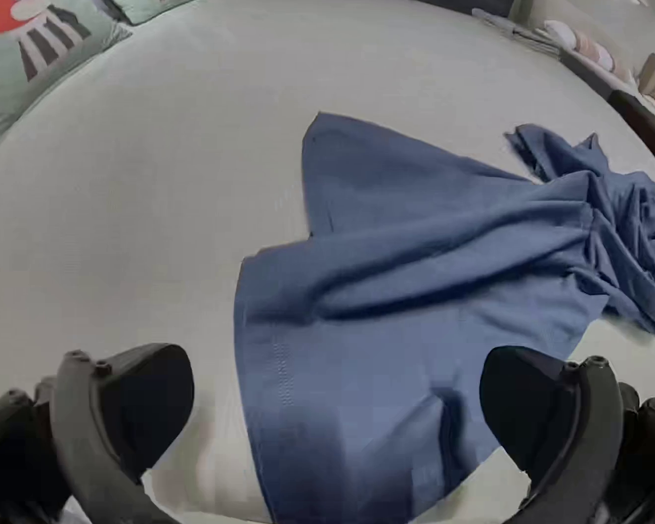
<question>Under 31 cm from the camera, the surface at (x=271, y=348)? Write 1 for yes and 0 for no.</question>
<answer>1</answer>
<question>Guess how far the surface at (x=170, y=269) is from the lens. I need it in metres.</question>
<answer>0.155</answer>
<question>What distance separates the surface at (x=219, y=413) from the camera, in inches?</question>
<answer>4.8</answer>
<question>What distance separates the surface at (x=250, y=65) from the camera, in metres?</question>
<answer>0.294</answer>
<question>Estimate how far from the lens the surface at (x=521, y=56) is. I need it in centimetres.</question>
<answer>51.5</answer>
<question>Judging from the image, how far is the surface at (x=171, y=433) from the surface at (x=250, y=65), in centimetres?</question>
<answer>38.3</answer>
